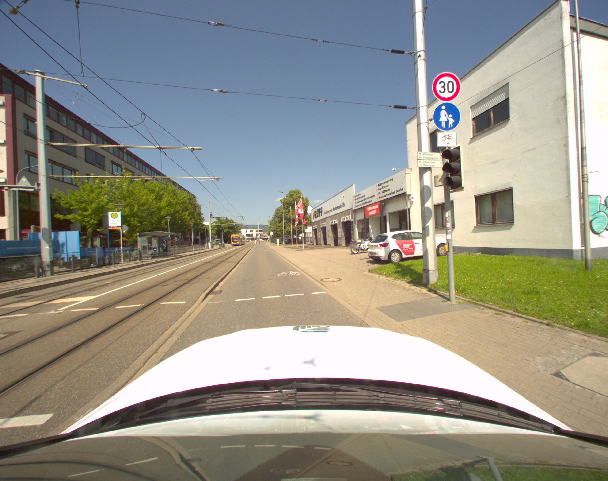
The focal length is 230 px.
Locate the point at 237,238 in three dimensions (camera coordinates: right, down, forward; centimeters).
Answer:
(-2045, -17, 6556)

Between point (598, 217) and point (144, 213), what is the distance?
137 ft

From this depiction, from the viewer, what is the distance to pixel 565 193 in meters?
7.71

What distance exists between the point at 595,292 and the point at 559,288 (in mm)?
457

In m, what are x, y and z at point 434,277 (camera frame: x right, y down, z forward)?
(3.44, 1.01, 6.19)

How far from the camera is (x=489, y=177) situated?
401 inches

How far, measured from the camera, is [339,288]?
6738 mm

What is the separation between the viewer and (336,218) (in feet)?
99.5

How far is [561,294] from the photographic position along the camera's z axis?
4.17 metres

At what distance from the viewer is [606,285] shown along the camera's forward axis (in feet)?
14.6

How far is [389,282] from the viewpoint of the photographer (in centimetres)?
690

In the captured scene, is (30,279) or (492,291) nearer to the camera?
(492,291)

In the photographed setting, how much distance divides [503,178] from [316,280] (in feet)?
29.7

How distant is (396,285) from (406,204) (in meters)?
11.4

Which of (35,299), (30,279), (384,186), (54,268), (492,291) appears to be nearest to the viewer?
(492,291)

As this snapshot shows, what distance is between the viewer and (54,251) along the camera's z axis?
1108cm

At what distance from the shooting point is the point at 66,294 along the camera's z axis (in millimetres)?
7270

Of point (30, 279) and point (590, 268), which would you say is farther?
point (30, 279)

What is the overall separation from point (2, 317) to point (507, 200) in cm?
1648

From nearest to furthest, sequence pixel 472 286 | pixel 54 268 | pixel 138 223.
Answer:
1. pixel 472 286
2. pixel 54 268
3. pixel 138 223

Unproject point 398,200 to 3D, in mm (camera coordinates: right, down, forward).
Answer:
(6688, -2791, 16892)

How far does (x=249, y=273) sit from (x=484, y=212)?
11.7 m

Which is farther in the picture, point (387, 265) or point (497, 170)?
point (497, 170)
